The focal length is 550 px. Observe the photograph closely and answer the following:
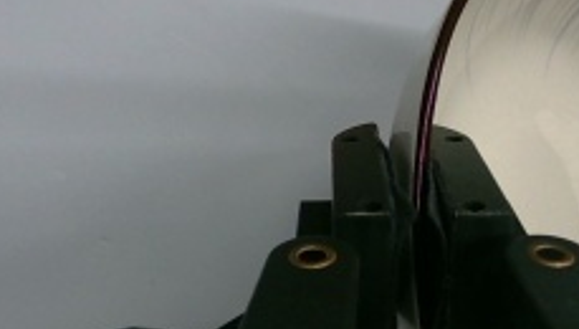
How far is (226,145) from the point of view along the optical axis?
15.7 cm

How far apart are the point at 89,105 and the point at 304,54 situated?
0.074 metres

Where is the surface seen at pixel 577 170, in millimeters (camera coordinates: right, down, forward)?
(104, 2, 186)

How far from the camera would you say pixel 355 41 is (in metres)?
0.206

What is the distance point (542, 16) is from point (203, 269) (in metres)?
0.127

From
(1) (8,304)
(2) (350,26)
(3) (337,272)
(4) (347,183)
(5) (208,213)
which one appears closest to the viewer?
(3) (337,272)

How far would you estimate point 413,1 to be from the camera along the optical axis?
0.238 m

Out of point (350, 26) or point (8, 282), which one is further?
point (350, 26)

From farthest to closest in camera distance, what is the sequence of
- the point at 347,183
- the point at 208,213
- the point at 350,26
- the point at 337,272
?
the point at 350,26 > the point at 208,213 > the point at 347,183 > the point at 337,272

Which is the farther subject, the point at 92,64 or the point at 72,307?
the point at 92,64

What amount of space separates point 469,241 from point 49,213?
0.092 metres

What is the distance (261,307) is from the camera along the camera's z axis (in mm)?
67

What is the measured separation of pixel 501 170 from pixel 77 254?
0.419 ft

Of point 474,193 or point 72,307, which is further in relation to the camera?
point 72,307

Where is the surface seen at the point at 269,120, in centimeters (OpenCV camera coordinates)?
(-0.5, -1.3, 16.9)

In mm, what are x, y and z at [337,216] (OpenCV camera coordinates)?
(8, 8, 84)

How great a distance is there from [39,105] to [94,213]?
1.18 inches

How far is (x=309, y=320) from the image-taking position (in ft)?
0.209

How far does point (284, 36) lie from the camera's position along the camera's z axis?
190mm

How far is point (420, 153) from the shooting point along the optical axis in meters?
0.100

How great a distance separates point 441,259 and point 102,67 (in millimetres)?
107

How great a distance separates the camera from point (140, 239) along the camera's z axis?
0.435ft

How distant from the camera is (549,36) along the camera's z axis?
0.560ft
